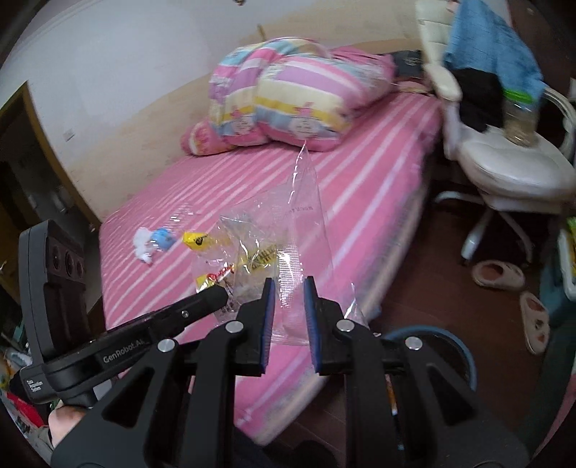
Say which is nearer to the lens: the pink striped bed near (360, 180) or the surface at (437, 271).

The pink striped bed near (360, 180) is in front.

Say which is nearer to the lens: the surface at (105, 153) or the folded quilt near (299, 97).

The folded quilt near (299, 97) is in front.

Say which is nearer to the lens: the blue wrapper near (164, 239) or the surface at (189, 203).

The blue wrapper near (164, 239) is in front.

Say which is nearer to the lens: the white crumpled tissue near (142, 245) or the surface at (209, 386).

The surface at (209, 386) is in front.

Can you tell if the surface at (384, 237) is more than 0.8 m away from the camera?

no

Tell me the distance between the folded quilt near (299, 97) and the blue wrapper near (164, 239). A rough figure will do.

About 22 in apart.

